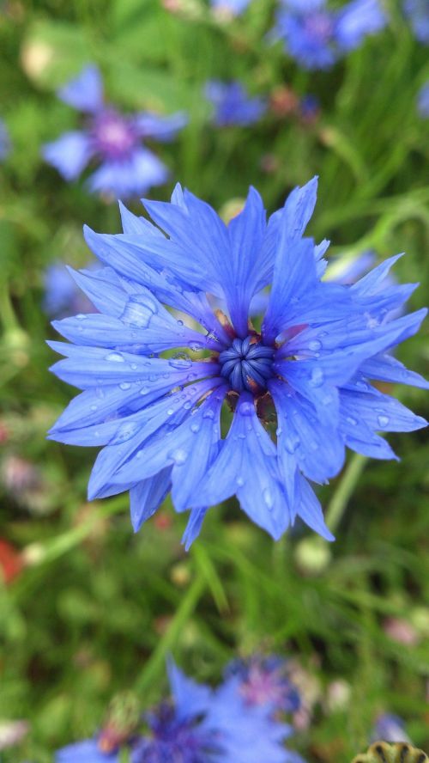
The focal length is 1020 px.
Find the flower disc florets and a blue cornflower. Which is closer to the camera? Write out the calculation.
Flower disc florets: at (247, 364), depth ≈ 16.3 cm
Blue cornflower: at (110, 142), depth ≈ 28.6 cm
Comparison: 16.3 < 28.6
Closer to the camera: flower disc florets
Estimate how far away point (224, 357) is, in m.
0.167
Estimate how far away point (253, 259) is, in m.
0.158
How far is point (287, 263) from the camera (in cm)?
15.0
